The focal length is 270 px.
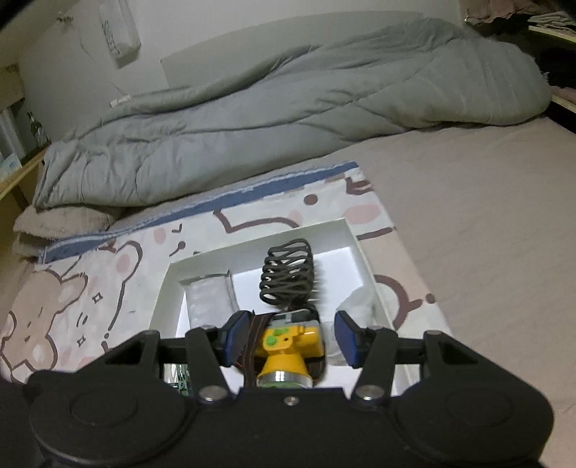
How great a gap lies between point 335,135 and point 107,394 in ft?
2.153

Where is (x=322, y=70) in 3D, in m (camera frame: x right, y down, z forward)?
(0.092, -0.571, 0.708)

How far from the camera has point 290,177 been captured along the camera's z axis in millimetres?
545

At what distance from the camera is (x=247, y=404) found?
5.2 centimetres

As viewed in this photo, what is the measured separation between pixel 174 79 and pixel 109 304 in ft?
3.157

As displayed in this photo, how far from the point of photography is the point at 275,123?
59.8cm

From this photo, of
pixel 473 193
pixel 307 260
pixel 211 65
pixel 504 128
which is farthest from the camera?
pixel 211 65

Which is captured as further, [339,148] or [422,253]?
[339,148]

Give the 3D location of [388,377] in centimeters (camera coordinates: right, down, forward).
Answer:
(2.4, 3.3, 6.1)

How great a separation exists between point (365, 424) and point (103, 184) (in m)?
0.793

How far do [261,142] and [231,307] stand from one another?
42.8cm

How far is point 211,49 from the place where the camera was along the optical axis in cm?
82.3

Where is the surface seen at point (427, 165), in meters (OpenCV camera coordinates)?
(0.275, -0.175, 0.486)

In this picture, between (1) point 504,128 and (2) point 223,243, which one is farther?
(1) point 504,128

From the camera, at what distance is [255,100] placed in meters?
0.619

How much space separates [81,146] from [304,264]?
839mm

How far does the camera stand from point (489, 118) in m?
0.538

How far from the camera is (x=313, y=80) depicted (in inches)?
24.00

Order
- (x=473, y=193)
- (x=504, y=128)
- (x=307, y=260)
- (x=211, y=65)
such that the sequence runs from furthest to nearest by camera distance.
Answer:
(x=211, y=65) → (x=504, y=128) → (x=473, y=193) → (x=307, y=260)

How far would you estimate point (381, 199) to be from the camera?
1.444 feet

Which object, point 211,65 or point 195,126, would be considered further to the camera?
point 211,65

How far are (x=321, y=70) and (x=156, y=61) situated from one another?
71.2cm

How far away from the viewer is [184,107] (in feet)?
2.518
